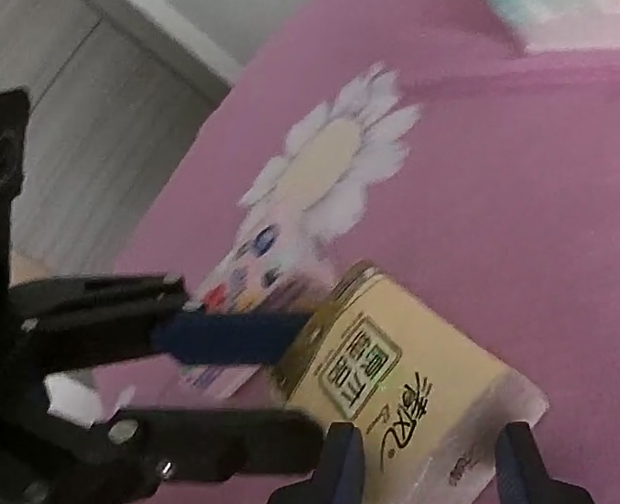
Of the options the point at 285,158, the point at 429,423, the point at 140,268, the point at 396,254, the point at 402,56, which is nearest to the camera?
the point at 429,423

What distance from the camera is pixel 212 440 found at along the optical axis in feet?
0.405

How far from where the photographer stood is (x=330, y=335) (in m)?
0.154

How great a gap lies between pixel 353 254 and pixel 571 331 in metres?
0.109

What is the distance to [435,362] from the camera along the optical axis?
0.121m

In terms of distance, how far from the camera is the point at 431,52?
0.839 ft

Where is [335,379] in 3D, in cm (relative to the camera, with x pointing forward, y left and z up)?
(14.4, -0.6, -3.3)

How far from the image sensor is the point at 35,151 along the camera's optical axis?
1.288m

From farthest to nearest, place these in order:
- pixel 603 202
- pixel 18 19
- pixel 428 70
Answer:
pixel 18 19
pixel 428 70
pixel 603 202

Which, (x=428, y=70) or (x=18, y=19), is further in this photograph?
(x=18, y=19)

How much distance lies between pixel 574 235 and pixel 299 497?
0.334ft

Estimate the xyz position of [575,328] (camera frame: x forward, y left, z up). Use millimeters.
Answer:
(125, -64, -18)

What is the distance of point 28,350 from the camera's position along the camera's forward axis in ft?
0.549

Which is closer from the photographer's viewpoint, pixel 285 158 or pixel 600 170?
pixel 600 170

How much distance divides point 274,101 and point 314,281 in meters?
0.264

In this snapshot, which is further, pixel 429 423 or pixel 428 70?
pixel 428 70

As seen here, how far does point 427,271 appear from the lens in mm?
182

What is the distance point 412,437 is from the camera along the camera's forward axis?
0.380 ft

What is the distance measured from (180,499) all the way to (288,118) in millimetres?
250

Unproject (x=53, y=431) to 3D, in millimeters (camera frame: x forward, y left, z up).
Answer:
(123, 64, -41)

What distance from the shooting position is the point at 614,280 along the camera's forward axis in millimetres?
123

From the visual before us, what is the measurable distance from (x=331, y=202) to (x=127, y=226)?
125.6cm

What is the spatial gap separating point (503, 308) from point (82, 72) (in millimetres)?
1420
